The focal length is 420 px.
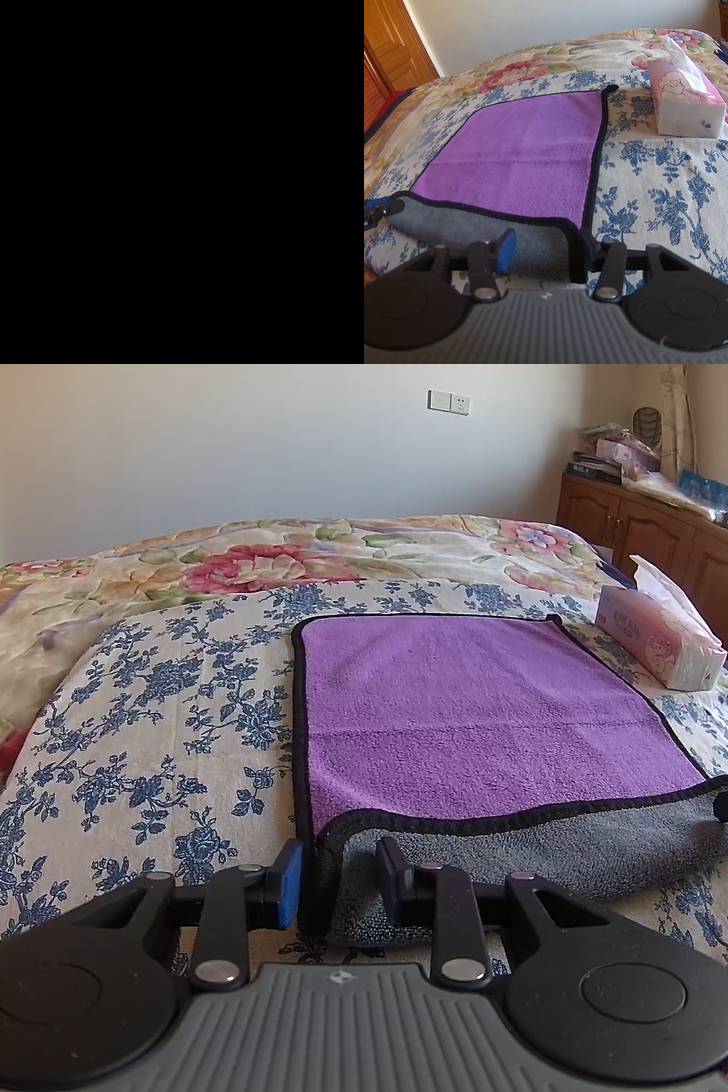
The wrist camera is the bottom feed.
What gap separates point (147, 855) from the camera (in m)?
0.170

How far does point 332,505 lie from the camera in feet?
4.736

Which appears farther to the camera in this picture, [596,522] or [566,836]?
[596,522]

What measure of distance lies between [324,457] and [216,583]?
111.4 cm

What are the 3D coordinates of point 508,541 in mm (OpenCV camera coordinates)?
(321, -413, 816)

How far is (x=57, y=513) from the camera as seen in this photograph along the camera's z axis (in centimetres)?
113.8

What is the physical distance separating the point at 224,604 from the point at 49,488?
147.1 centimetres

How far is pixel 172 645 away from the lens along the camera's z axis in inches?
13.68

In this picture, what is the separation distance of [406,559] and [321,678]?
46.1 cm

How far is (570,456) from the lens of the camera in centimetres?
142.1

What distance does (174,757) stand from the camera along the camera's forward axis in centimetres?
22.5

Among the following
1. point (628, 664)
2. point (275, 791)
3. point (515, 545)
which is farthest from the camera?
point (515, 545)

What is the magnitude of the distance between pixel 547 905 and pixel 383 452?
1.666 m

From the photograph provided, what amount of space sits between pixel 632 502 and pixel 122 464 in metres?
1.877

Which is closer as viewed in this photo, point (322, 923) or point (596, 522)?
point (322, 923)

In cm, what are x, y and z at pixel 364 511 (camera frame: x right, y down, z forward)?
(0.9, -84.9, 148.1)

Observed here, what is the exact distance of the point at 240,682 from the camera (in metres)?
0.296

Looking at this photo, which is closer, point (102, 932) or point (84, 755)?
point (102, 932)

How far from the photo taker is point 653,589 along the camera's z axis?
380 millimetres

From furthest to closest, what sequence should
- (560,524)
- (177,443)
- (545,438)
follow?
1. (560,524)
2. (545,438)
3. (177,443)

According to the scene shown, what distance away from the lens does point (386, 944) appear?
13.4 cm

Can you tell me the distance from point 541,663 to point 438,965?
0.331 m

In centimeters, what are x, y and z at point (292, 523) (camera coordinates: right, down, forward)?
(-14.1, -41.9, 77.1)
